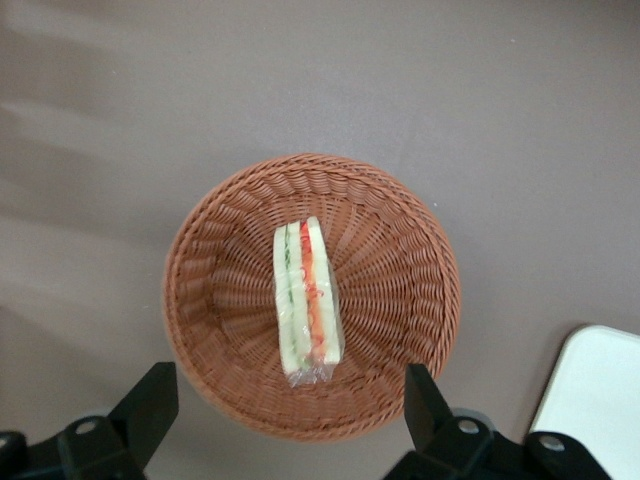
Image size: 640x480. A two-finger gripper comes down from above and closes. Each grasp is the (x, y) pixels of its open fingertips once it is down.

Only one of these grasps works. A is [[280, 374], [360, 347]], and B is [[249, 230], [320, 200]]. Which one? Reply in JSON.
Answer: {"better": "A", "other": "misses"}

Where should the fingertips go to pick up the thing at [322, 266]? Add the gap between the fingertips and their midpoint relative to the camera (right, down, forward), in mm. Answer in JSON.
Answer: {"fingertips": [[259, 329], [361, 314]], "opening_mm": 89, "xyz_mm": [-11, 66, 333]}

